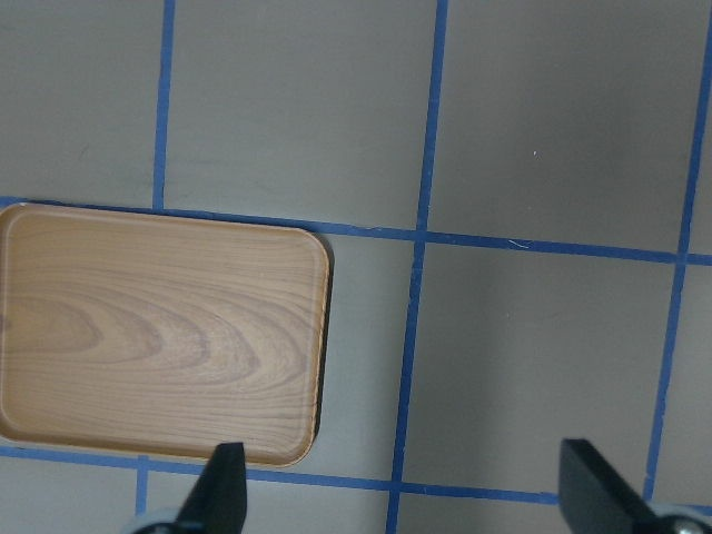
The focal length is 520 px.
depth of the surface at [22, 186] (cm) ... 47.7
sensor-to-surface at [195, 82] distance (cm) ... 47.0
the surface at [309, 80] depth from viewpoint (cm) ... 47.0
